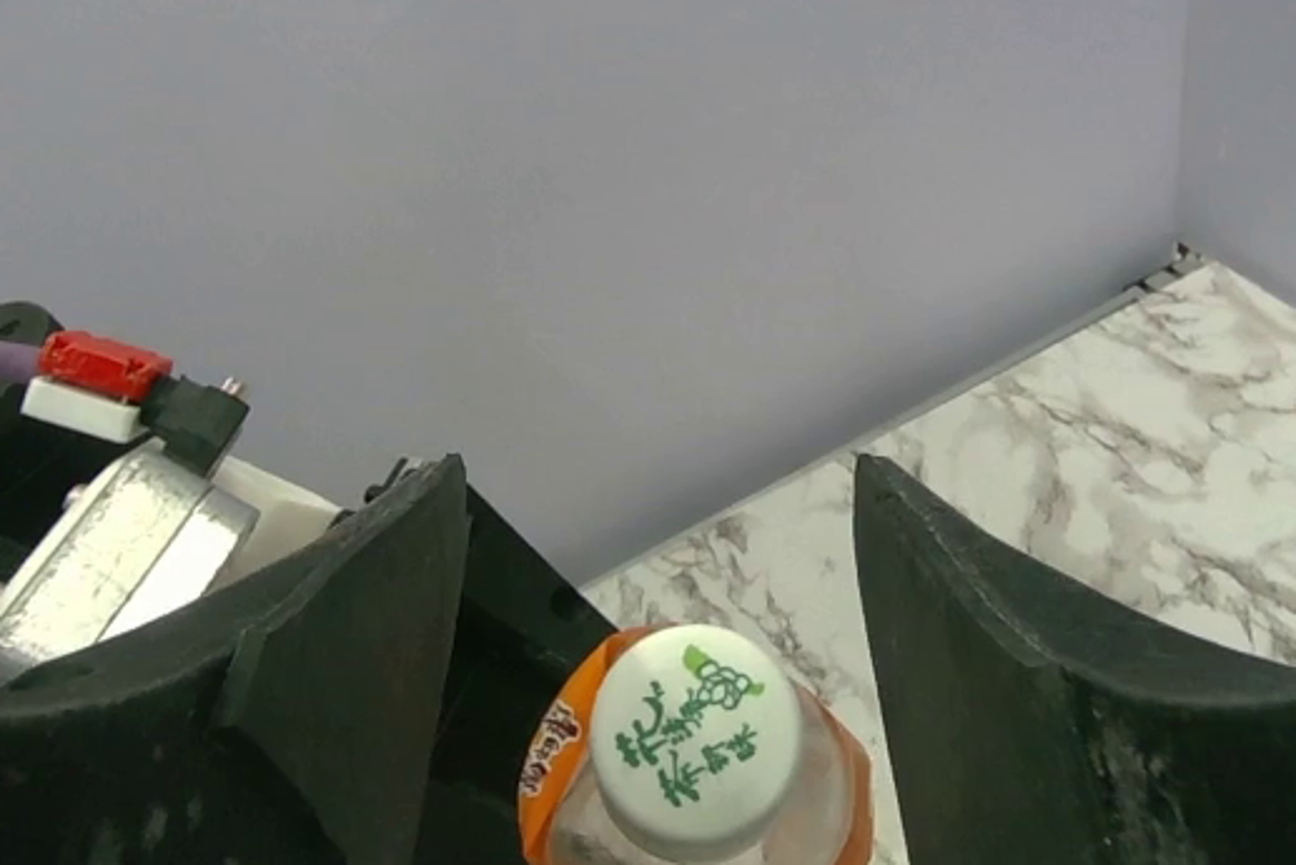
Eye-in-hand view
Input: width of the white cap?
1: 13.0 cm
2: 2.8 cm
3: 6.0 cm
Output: 2
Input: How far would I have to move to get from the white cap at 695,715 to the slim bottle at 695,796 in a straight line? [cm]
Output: 1.0 cm
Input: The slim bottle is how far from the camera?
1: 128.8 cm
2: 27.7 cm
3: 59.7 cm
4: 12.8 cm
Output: 4
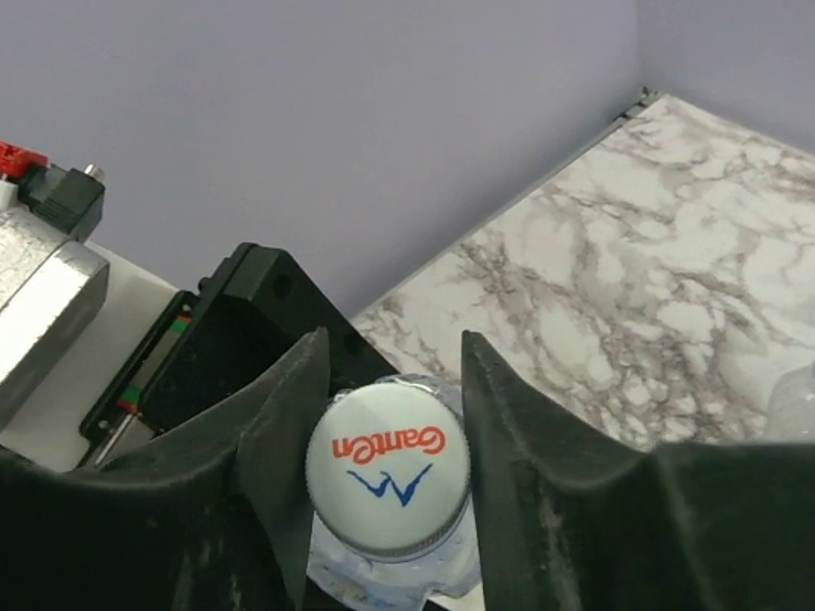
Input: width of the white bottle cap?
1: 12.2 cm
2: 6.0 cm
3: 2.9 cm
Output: 3
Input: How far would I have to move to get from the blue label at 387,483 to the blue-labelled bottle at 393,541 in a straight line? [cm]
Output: 1.0 cm
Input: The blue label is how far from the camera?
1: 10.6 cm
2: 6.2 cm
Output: 1
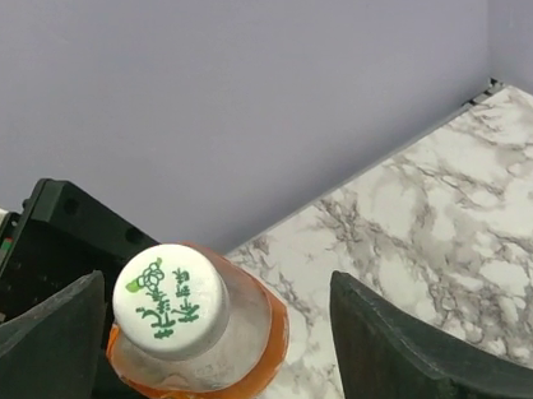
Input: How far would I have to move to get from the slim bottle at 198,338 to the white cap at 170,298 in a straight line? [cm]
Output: 1.2 cm
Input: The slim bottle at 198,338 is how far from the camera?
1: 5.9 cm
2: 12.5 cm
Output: 2
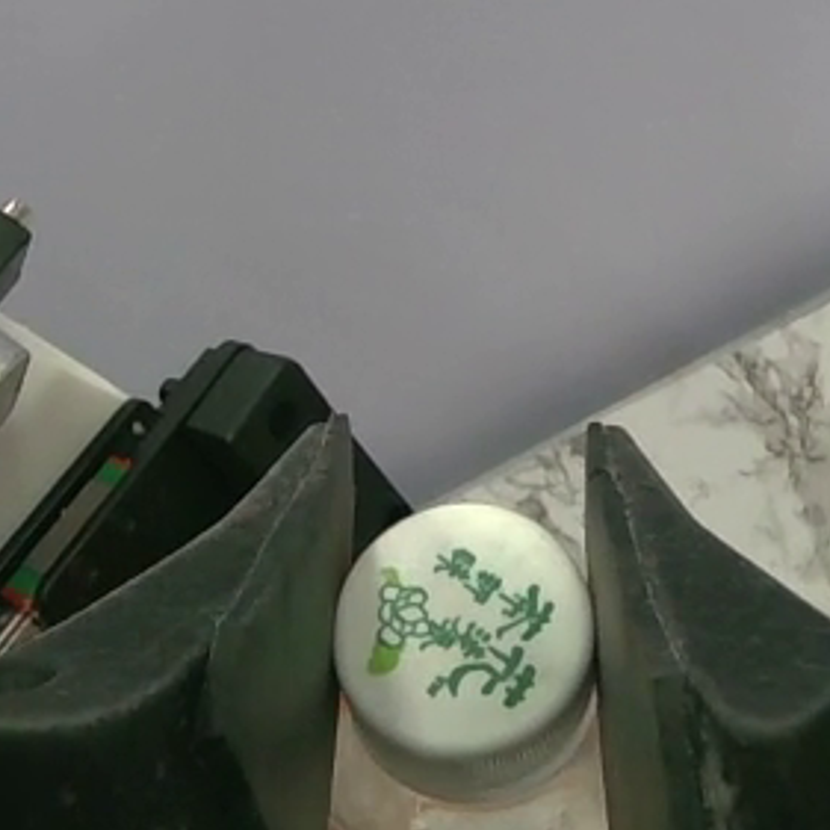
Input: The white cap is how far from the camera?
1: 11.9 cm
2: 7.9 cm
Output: 1
